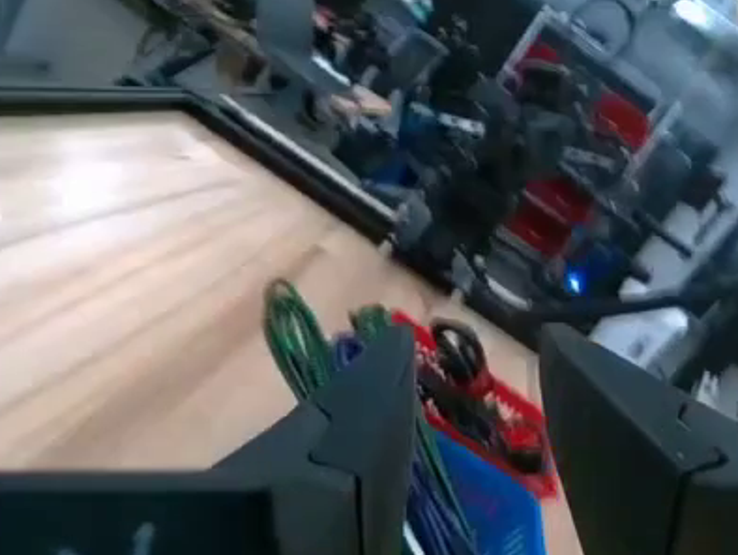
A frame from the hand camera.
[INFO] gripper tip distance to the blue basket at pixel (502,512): 29.0 cm
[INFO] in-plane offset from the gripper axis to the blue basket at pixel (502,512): 3.5 cm to the right / 21.6 cm down
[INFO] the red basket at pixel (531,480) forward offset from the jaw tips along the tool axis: 20.4 cm
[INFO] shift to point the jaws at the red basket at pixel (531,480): 5.3 cm to the right / 20.4 cm down
